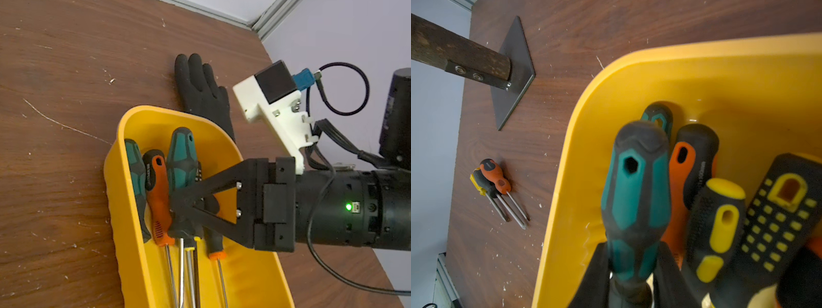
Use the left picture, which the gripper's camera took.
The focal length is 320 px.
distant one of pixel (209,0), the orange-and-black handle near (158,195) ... Pixel (209,0).
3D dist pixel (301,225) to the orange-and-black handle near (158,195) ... 6 inches.
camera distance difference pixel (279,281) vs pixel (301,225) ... 3 inches.
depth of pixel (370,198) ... 10 inches.
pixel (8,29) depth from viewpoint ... 14 inches.
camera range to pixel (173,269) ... 13 inches.
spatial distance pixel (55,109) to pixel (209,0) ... 19 inches.
